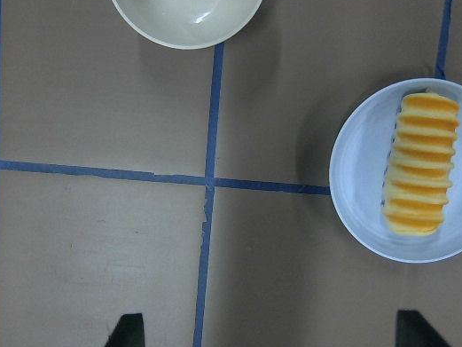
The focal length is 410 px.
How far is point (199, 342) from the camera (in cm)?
48.8
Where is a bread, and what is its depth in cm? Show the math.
Location: (419, 175)
Edges: (410, 235), (432, 93)
Apparent span = sqrt((432 - 410)^2 + (235 - 93)^2) = 144 px
Physical span ≈ 15.0 cm
Distance from the camera = focal length * physical span / apparent span = 410 * 15.0 / 144 = 42.7 cm
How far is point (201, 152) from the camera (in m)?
0.463
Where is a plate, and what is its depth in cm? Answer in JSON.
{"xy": [357, 180], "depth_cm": 46.8}
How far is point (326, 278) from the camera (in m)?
0.483
